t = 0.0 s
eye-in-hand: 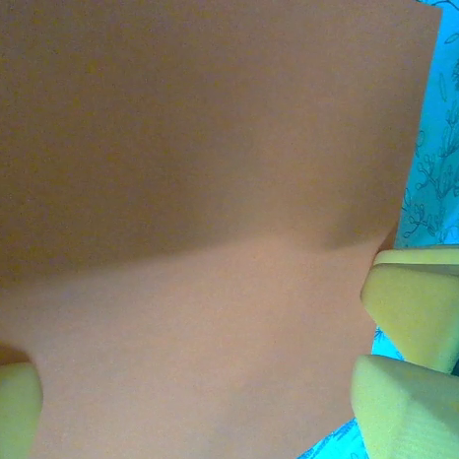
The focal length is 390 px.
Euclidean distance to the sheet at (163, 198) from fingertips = 1.8 inches
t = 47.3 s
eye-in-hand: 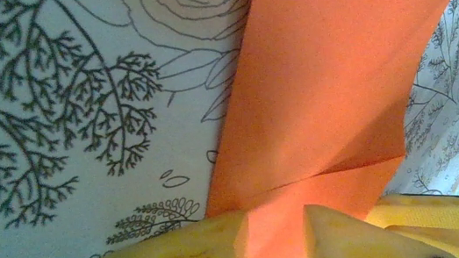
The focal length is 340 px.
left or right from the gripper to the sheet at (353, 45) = right
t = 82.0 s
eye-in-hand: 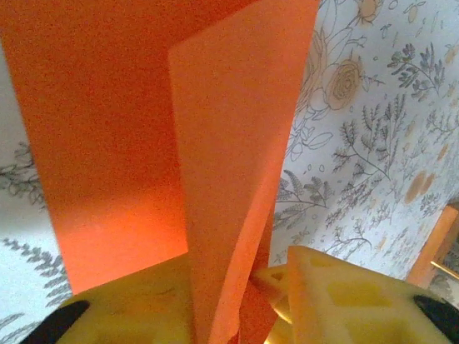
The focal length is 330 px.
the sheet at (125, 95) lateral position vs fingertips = left: 1.4 inches
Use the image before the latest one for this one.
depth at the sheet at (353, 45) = 4.0 inches
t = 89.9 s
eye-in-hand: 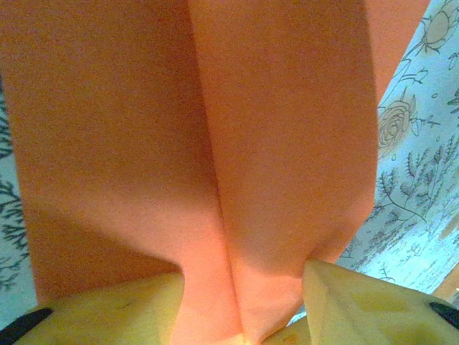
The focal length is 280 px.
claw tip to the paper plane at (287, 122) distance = 2.1 inches
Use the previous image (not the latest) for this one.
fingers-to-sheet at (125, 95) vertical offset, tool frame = up: 1.8 inches
